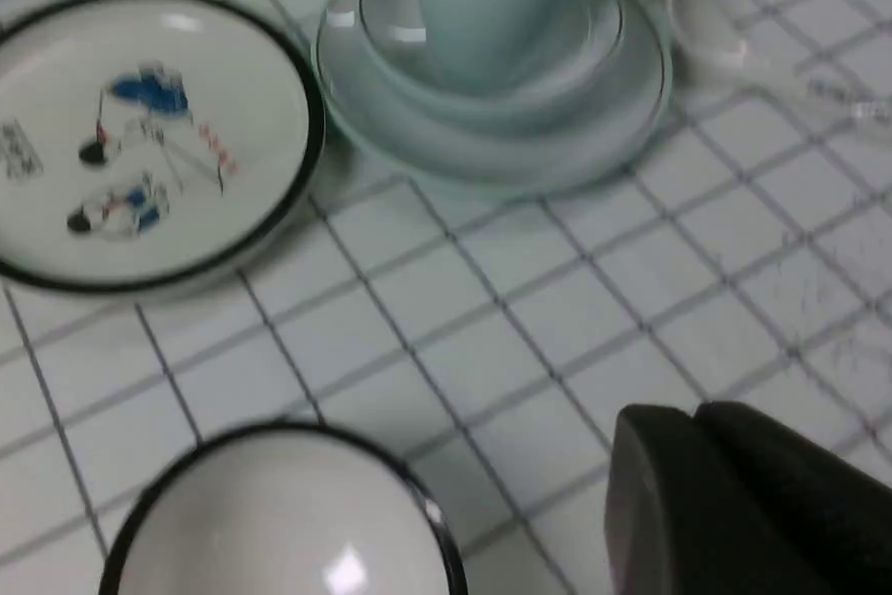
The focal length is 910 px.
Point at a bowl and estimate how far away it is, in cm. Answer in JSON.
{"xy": [285, 512], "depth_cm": 33.0}
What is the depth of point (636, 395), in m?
0.384
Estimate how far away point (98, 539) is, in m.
0.348
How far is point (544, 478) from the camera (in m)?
0.362
